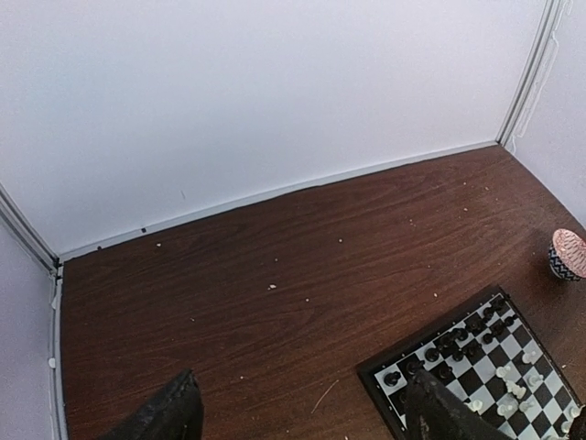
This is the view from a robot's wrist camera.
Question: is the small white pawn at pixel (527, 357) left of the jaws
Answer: no

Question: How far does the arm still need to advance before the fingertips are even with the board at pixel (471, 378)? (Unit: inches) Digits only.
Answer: 6.6

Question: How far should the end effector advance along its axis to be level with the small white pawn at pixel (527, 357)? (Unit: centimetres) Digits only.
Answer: 17.7

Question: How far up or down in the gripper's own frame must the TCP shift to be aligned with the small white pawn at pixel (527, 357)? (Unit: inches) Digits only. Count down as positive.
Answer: 9.0

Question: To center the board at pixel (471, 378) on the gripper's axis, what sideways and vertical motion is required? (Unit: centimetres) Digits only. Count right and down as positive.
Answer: [22.5, 23.6]

